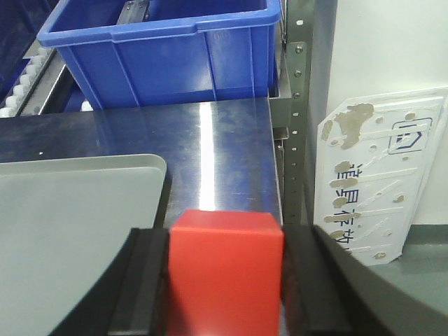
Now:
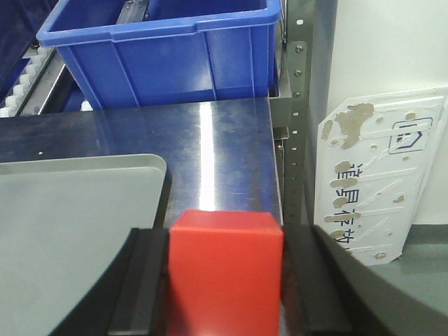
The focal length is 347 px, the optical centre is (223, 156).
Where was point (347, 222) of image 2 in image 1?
[347, 223]
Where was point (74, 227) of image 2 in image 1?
[74, 227]
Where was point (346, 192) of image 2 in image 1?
[346, 193]
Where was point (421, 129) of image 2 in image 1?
[421, 130]
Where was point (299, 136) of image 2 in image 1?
[299, 137]
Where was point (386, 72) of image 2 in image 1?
[386, 72]
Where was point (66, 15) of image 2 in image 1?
[67, 15]
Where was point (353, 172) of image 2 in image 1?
[353, 172]
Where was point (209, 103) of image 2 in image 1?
[209, 104]
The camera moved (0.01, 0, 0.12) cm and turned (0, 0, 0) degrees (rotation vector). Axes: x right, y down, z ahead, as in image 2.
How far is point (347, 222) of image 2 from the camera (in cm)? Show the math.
Same point in image 1: (347, 223)
Lens distortion: small
Corrected for the turn = (347, 223) rotated by (0, 0, 0) degrees = (347, 223)
Disparity in y = 223 - 222 = 1 px, too small to triangulate
Estimated depth ≈ 106.4 cm
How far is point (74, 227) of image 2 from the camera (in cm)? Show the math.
Same point in image 1: (74, 227)
Lens distortion: small
Corrected for the turn = (74, 227) rotated by (0, 0, 0) degrees = (74, 227)
Disparity in x = 74 - 74 = 0 px, too small to triangulate
Estimated depth ≈ 40.3 cm
